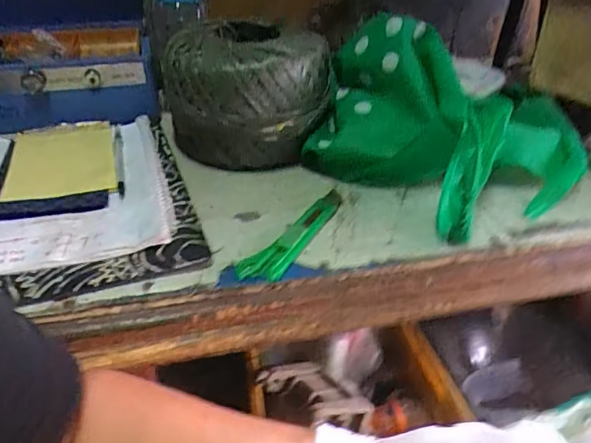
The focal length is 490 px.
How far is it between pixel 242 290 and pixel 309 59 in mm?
248

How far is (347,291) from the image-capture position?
1.371 ft

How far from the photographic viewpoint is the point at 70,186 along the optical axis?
507 millimetres

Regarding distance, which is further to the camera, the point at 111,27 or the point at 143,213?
the point at 111,27

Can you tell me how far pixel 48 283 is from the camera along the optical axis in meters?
0.384

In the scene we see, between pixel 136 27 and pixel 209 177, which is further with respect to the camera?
pixel 136 27

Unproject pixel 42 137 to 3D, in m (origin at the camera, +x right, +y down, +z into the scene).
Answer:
(-0.281, -0.093, 0.547)

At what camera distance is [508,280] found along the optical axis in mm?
456

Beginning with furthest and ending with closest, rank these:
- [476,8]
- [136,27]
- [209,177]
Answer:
1. [476,8]
2. [136,27]
3. [209,177]

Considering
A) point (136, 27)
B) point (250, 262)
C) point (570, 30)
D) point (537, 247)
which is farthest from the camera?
point (136, 27)

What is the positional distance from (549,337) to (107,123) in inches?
35.97

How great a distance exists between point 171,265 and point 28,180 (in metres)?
0.230

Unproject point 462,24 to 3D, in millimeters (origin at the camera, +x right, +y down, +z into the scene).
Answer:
(324, -382, 956)

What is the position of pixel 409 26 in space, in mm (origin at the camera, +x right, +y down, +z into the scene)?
(119, -202, 512)

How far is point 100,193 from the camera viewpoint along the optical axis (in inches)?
18.59

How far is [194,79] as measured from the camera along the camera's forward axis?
0.486 meters

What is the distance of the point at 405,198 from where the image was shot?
1.676 feet

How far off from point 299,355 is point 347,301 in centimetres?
49.5

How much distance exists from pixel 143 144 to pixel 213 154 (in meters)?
0.081

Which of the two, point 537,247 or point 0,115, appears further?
point 0,115

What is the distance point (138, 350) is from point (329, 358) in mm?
567

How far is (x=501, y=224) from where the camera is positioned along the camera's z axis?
0.486 m

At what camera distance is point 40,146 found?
0.540m
